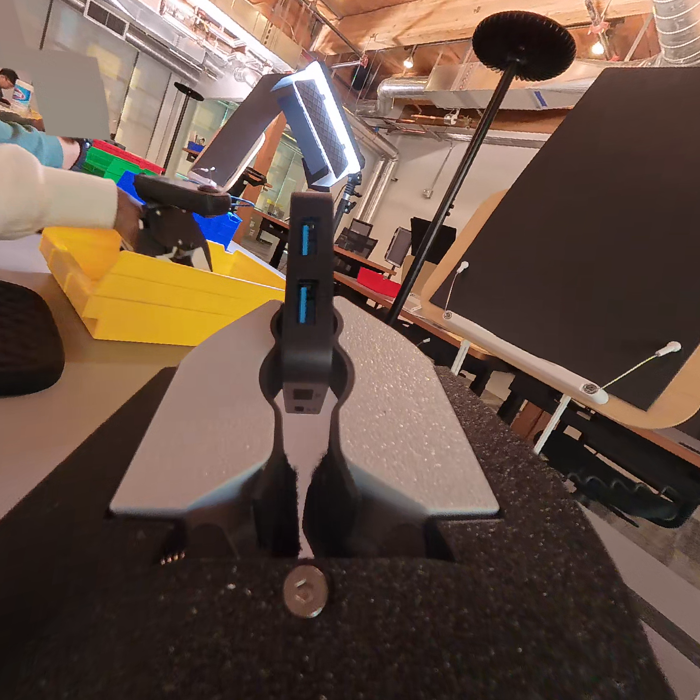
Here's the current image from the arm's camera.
I wonder if the black switch at 308,266 is further away from the camera than the tilted black board at 625,227. Yes or no?

no

The black pole stand at 446,206 further away than the yellow bin at 162,301? Yes or no?

yes

From the camera's point of view, is point 622,233 or point 689,28 farther away?

point 689,28

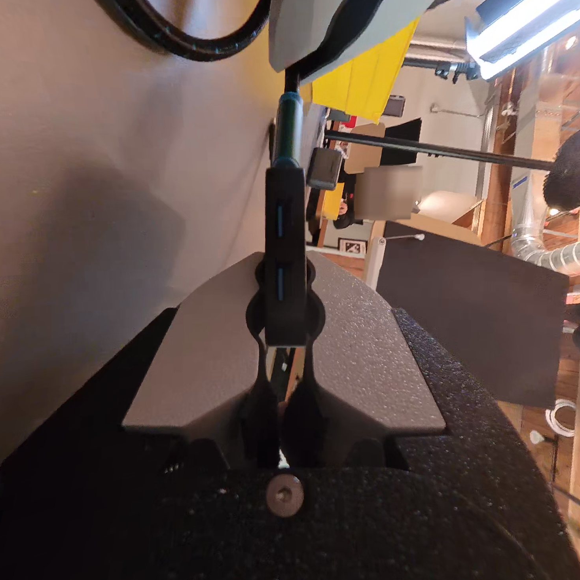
I wonder if the switch at 285,224 is further away from the camera than point 489,244. Yes or no?

no

Point 501,180 further away than point 75,281? Yes or no?

yes

From the camera's point of view, is point 503,308 or point 230,17 farther away?

point 503,308

